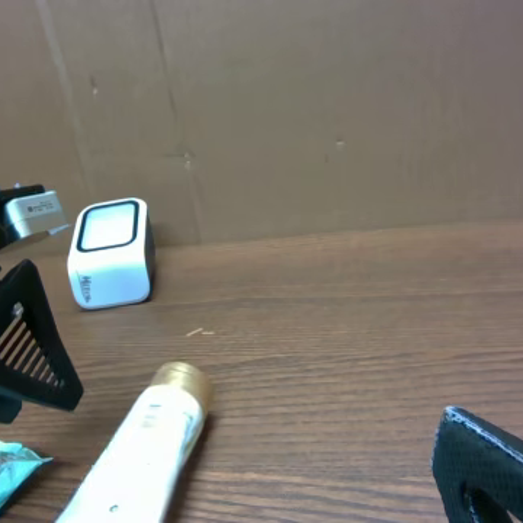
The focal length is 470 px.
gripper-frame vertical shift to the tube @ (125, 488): down: 16.1 cm
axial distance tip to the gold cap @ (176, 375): 20.2 cm
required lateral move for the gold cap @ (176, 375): left
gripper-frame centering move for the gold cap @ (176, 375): left: 2.1 cm and down: 14.6 cm
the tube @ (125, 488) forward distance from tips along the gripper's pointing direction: 11.8 cm
